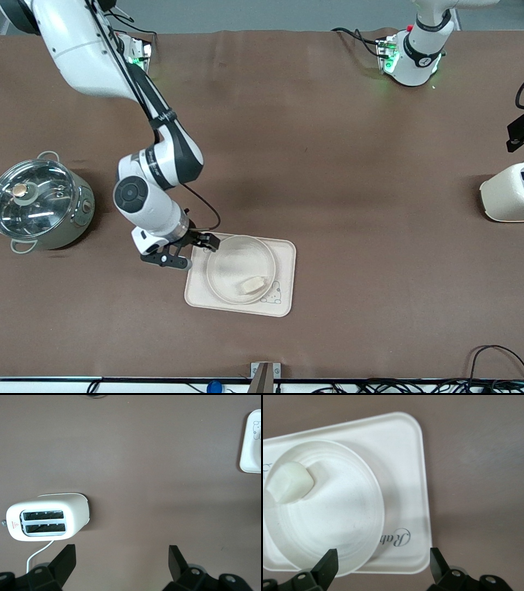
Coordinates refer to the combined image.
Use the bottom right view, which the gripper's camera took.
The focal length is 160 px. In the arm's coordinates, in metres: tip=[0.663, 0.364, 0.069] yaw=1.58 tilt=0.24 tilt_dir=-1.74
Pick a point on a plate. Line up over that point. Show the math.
Plate: pixel (336, 529)
Spot straight below the gripper: (397, 531)
Error right in the picture ≈ -0.097 m
Error up in the picture ≈ -0.002 m
Picture right, in the arm's axes = (cos(yaw), sin(yaw)) = (cos(1.58), sin(1.58)) = (-0.009, 1.000)
Picture up, in the arm's axes = (-sin(yaw), cos(yaw)) = (-1.000, -0.009)
Move = error right × picture right + error up × picture up = -0.097 × (-0.009, 1.000) + (-0.002) × (-1.000, -0.009) = (0.003, -0.097) m
New position = tip + move = (0.663, 0.364) + (0.003, -0.097) = (0.666, 0.267) m
Length of the move = √(0.003² + (-0.097)²) = 0.097 m
Lined up before the move (within 0.02 m)? 0.097 ≥ 0.02, so no
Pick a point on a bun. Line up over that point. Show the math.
Bun: pixel (289, 482)
Spot straight below the gripper: (397, 531)
Error right in the picture ≈ -0.138 m
Error up in the picture ≈ 0.072 m
Picture right, in the arm's axes = (cos(yaw), sin(yaw)) = (cos(1.58), sin(1.58)) = (-0.009, 1.000)
Picture up, in the arm's axes = (-sin(yaw), cos(yaw)) = (-1.000, -0.009)
Move = error right × picture right + error up × picture up = -0.138 × (-0.009, 1.000) + 0.072 × (-1.000, -0.009) = (-0.071, -0.139) m
New position = tip + move = (0.663, 0.364) + (-0.071, -0.139) = (0.592, 0.225) m
Length of the move = √((-0.071)² + (-0.139)²) = 0.156 m
Lined up before the move (within 0.02 m)? 0.156 ≥ 0.02, so no
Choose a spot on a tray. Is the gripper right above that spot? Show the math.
Tray: pixel (401, 456)
Spot straight below the gripper: (397, 531)
Error right in the picture ≈ 0.008 m
Error up in the picture ≈ 0.106 m
Picture right, in the arm's axes = (cos(yaw), sin(yaw)) = (cos(1.58), sin(1.58)) = (-0.009, 1.000)
Picture up, in the arm's axes = (-sin(yaw), cos(yaw)) = (-1.000, -0.009)
Move = error right × picture right + error up × picture up = 0.008 × (-0.009, 1.000) + 0.106 × (-1.000, -0.009) = (-0.106, 0.007) m
New position = tip + move = (0.663, 0.364) + (-0.106, 0.007) = (0.557, 0.371) m
Length of the move = √((-0.106)² + 0.007²) = 0.106 m
Lined up (within 0.02 m)? 0.106 ≥ 0.02, so no
